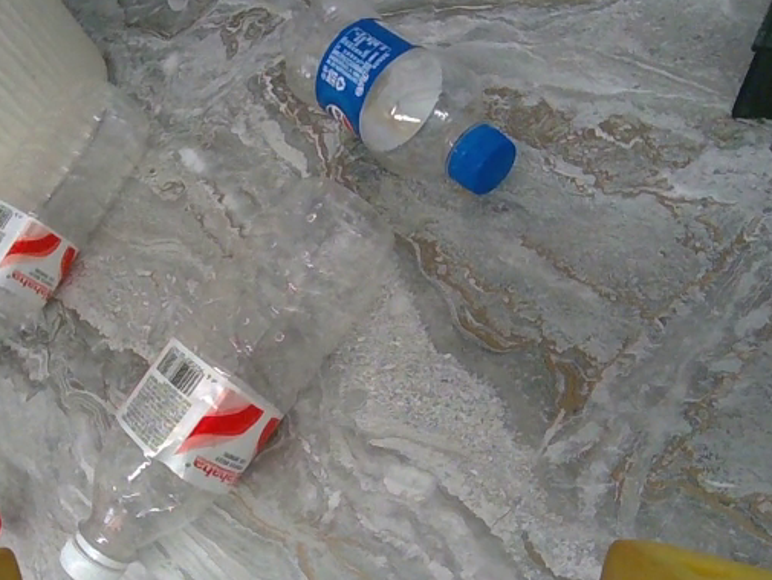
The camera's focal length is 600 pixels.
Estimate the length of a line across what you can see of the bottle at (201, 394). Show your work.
Actual span ≈ 23.6 cm
Edge pixels: (66, 571), (354, 196)
Apparent span = √((354 − 66)² + (571 − 196)²) = 473 px
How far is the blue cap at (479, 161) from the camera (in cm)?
27.3
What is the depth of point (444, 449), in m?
0.279
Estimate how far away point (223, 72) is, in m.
0.443
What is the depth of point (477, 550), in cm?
25.7
